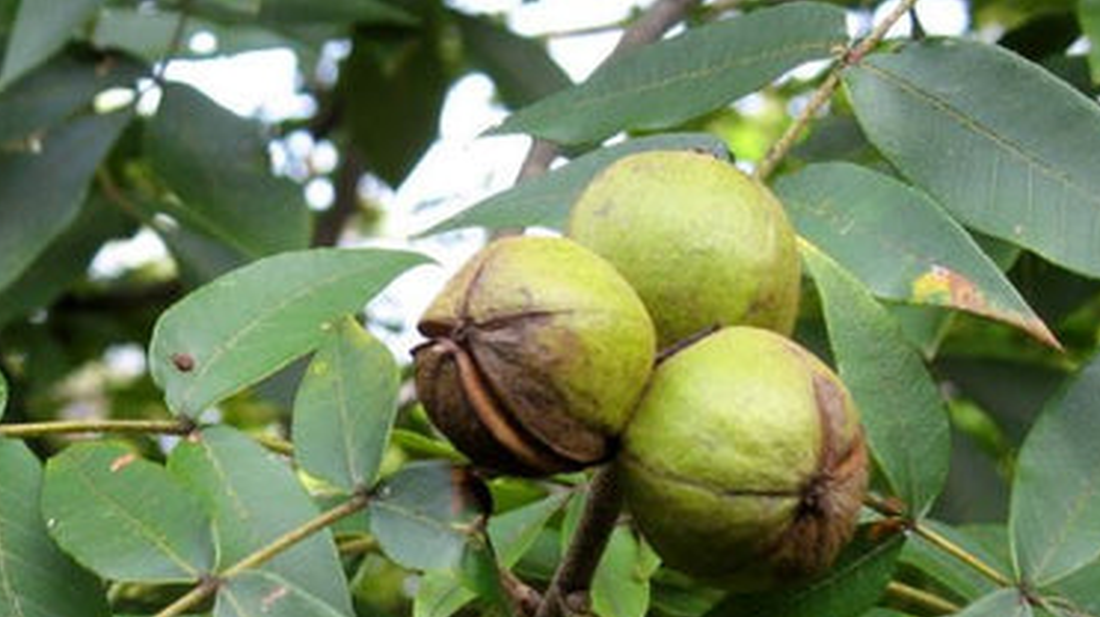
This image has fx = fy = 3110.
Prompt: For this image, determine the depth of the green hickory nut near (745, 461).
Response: 18.1 in

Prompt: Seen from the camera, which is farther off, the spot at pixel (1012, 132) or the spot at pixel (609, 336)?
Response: the spot at pixel (1012, 132)

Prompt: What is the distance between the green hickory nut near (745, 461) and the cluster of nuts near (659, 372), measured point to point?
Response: 0.9 in

